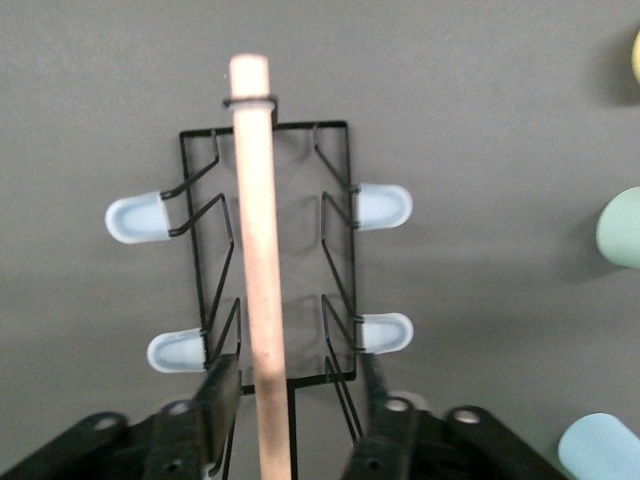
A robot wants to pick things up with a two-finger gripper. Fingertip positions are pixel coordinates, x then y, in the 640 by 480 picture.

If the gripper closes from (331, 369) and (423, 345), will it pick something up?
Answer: No

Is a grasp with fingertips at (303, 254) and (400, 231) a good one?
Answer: No

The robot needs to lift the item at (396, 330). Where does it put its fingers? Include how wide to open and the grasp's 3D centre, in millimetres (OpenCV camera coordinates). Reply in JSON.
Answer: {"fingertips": [[322, 333], [417, 309]], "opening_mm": 87, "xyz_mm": [42, 68, 343]}

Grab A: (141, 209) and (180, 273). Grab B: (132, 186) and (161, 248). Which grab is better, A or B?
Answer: B

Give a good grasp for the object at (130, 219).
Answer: [[153, 178], [188, 245]]

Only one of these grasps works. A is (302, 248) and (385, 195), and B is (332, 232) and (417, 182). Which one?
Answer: B

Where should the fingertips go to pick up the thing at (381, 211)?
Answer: [[342, 250], [387, 159]]

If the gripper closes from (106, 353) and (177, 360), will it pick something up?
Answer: No

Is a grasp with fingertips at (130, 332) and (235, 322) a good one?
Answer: Yes

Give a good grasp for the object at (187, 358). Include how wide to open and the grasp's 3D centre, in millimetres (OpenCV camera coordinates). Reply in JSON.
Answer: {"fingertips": [[143, 330], [224, 347]], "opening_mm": 68, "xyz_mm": [-116, 79, 323]}

